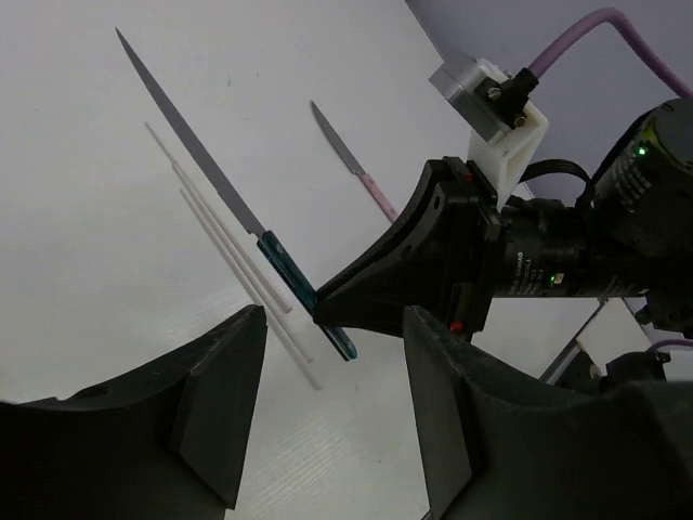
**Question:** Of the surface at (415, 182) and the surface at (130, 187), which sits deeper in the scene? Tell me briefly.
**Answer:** The surface at (415, 182) sits farther back.

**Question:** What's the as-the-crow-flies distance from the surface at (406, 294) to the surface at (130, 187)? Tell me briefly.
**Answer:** My estimate is 27.4 cm.

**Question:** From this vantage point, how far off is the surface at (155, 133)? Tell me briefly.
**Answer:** The surface at (155, 133) sits about 41.0 cm away.

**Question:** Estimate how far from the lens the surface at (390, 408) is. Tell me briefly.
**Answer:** The surface at (390, 408) sits about 43.0 cm away.

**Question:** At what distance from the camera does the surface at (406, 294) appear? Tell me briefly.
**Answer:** Approximately 25.4 cm.

